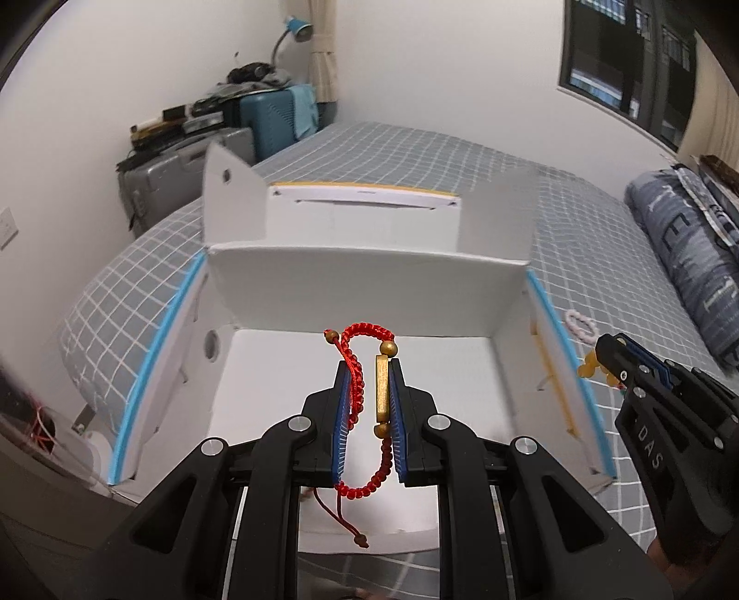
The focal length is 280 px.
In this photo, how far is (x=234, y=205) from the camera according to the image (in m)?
0.306

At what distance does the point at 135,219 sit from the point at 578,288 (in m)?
1.152

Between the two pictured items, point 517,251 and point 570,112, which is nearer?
point 517,251

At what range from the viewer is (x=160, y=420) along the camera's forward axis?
156 mm

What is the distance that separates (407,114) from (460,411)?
47.85 inches

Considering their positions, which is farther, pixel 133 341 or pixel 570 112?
pixel 570 112

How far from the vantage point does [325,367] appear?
298 mm

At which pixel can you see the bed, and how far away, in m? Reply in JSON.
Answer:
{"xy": [416, 148], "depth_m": 0.932}

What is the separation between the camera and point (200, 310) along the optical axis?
233 mm

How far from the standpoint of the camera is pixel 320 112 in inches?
43.15

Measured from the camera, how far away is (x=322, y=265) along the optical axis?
0.262m

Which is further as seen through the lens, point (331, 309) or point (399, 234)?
point (399, 234)

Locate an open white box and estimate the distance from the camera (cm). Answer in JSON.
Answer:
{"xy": [351, 296], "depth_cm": 28.8}

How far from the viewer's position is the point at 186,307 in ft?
0.670

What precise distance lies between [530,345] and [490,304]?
0.069m

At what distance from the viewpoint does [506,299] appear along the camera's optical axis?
0.292m

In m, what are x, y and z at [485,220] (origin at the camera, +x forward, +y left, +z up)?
(0.374, -0.171, 0.118)

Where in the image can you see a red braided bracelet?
(365,406)

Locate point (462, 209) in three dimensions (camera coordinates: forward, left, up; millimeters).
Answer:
(466, -168, 165)

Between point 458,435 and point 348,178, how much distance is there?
0.782 m
